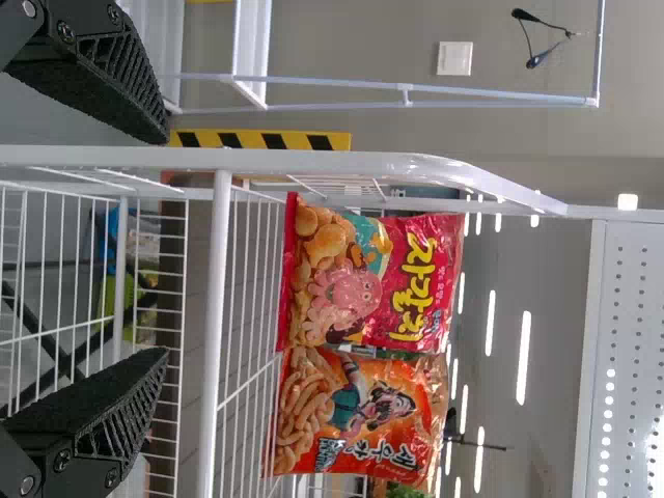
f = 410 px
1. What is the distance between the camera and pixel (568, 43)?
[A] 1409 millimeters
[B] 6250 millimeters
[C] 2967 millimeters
A
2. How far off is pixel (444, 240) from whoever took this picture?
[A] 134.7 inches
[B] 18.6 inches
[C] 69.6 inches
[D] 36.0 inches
B
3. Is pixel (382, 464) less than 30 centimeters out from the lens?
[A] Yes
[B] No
B
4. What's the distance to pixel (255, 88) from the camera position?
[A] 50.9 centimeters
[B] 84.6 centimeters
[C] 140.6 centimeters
C
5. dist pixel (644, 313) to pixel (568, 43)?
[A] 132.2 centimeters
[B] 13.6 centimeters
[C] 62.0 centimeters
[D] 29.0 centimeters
A
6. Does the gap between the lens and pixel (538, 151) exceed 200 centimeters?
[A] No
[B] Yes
A
